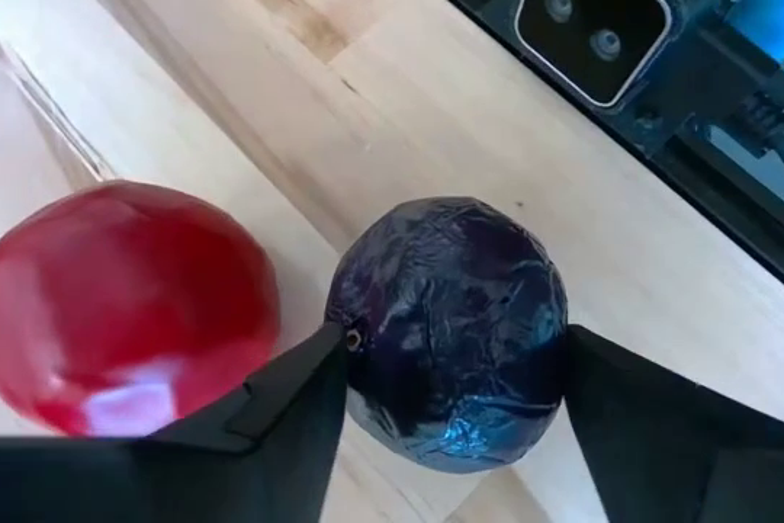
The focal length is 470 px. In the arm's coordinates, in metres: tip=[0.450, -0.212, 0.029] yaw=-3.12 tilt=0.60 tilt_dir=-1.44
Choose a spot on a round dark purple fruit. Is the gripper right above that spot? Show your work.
Round dark purple fruit: pixel (450, 331)
Spot straight below the gripper: (463, 347)
Error right in the picture ~ -0.002 m
Error up in the picture ~ 0.001 m
Picture right, in the arm's axes = (cos(yaw), sin(yaw)) = (cos(-3.12), sin(-3.12)) = (-1.000, -0.022)
Picture up, in the arm's axes = (-sin(yaw), cos(yaw)) = (0.022, -1.000)
Move = error right * picture right + error up * picture up = -0.002 * (-1.000, -0.022) + 0.001 * (0.022, -1.000) = (0.002, -0.001) m
Target = tip + move = (0.450, -0.212) + (0.002, -0.001) = (0.452, -0.213) m
Distance to move = sqrt(0.002**2 + (-0.001)**2) = 0.002 m
Lined up (within 0.02 m)? 0.002 < 0.02, so yes
